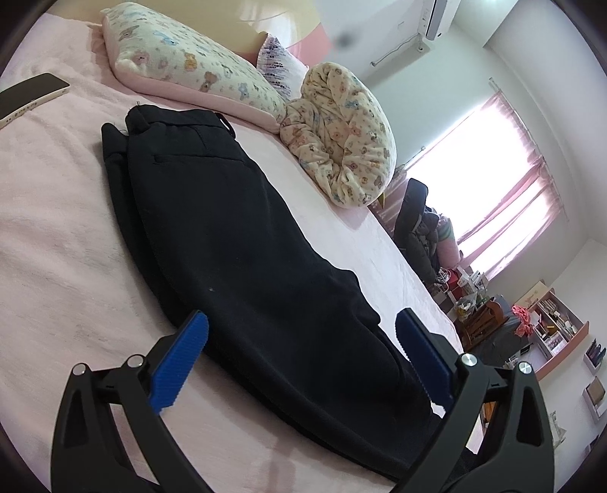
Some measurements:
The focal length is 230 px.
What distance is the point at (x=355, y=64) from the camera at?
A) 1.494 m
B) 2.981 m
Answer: A
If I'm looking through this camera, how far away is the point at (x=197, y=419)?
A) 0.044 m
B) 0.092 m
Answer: B
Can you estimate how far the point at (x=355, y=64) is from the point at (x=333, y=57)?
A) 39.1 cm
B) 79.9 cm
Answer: A
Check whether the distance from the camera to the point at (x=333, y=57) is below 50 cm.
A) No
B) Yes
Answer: A
